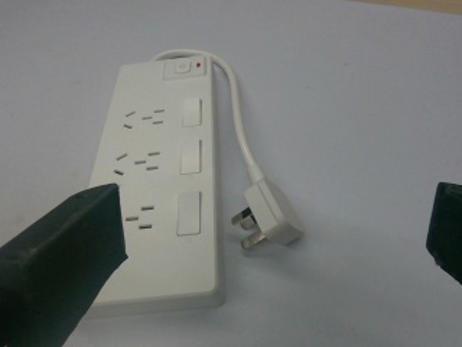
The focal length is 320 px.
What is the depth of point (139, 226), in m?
0.189
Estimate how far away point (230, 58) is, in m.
0.322
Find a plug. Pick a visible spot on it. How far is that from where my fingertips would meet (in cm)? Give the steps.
Where the fingertips would meet: pixel (269, 191), depth: about 11.2 cm
Plug: pixel (269, 213), depth: about 17.8 cm
Ahead = object depth - fingertip depth = 17.8 - 11.2 = 6.6 cm
Right of the fingertips: about 0.5 cm
Down from the fingertips: about 1.6 cm
Total distance = sqrt(ahead^2 + right^2 + down^2) = sqrt(6.6^2 + 0.5^2 + 1.6^2) = 6.8 cm
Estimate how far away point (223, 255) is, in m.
0.197
